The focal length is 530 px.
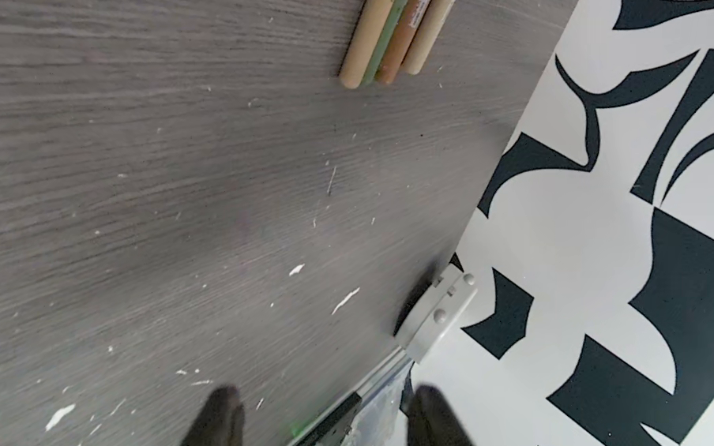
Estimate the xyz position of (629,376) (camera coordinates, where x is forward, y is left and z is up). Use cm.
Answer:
(67.4, -31.0, -15.6)

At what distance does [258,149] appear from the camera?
0.22 meters

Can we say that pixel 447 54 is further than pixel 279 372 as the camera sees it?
No

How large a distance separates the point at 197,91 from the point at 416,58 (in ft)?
0.46

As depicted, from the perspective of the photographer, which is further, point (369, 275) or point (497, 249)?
point (497, 249)

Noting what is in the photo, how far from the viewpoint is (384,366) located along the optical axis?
0.67 m

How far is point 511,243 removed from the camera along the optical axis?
710 mm

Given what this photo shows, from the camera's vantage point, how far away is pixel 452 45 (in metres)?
0.33

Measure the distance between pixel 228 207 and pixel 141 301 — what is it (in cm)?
4.7

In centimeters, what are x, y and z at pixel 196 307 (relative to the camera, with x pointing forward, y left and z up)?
(24.5, 7.3, -3.4)

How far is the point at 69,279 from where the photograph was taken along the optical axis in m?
0.17

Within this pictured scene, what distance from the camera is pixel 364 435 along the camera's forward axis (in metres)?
0.71

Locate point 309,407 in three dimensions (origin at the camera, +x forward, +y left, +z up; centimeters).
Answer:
(49.2, 4.3, -14.4)

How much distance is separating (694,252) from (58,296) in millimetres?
634

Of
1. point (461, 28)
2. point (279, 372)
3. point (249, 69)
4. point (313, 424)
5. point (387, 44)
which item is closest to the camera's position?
point (249, 69)

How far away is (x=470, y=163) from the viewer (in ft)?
1.69

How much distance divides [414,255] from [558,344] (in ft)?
0.94

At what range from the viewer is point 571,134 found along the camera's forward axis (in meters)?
0.65

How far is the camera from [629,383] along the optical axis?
67.6 cm

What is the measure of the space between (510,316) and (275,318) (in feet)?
1.57

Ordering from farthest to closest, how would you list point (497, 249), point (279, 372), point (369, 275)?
point (497, 249)
point (369, 275)
point (279, 372)

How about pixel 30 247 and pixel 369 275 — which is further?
pixel 369 275

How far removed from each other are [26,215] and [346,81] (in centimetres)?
13.7
